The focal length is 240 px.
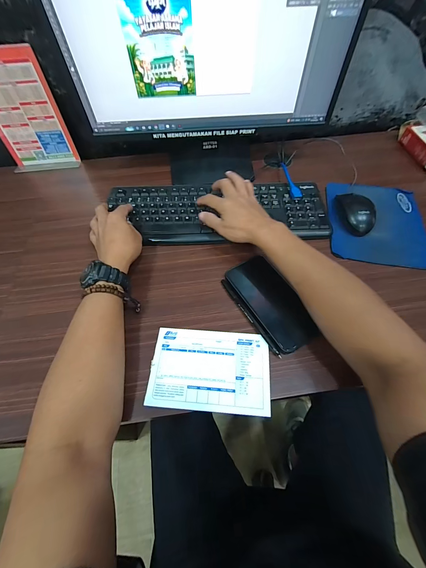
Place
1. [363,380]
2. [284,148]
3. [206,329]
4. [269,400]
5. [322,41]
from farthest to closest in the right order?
[284,148], [322,41], [206,329], [269,400], [363,380]

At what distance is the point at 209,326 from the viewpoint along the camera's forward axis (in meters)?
0.37

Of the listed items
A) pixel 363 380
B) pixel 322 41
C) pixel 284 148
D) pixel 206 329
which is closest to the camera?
pixel 363 380

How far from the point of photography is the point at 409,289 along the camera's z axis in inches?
17.06

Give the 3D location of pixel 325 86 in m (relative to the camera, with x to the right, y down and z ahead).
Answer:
(0.213, -0.374, 0.462)

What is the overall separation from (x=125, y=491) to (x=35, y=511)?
86.9cm

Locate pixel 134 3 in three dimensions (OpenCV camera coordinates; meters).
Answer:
(-0.116, -0.414, 0.360)

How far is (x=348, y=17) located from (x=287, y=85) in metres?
0.12

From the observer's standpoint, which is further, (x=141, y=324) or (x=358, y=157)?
(x=358, y=157)

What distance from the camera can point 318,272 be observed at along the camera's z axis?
307mm

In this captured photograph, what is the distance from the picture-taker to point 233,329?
0.37 m

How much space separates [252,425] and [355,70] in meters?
1.12

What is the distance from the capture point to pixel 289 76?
449mm

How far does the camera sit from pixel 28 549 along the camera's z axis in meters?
0.18

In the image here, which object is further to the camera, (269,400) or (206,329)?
(206,329)

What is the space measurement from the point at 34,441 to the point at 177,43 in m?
0.58

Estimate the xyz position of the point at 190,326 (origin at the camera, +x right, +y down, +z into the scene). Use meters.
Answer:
(-0.034, 0.066, 0.373)

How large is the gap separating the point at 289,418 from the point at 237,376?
0.76 metres

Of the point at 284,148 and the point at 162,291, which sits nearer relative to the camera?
the point at 162,291

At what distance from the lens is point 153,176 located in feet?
2.13

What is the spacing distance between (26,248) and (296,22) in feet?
1.95

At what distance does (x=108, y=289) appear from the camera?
0.33 m

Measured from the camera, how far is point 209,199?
16.84 inches
